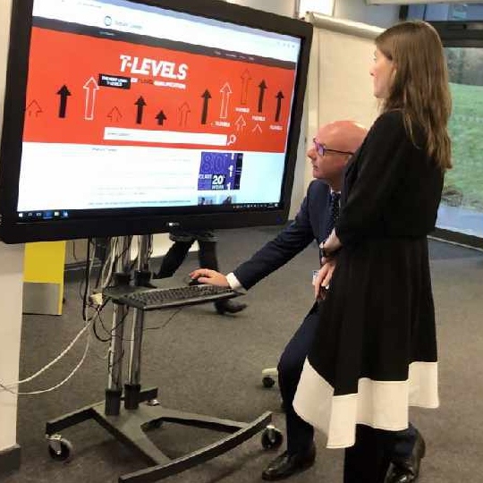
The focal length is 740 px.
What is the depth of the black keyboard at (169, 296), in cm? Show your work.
Edge pixels: (120, 303), (233, 290)
Real span ≈ 33.5 cm
Span in pixels = √((233 - 120)² + (303 - 290)²) = 114 px
Distance from the camera = focal length × real span / span in pixels = 740 × 33.5 / 114 = 217.5 cm
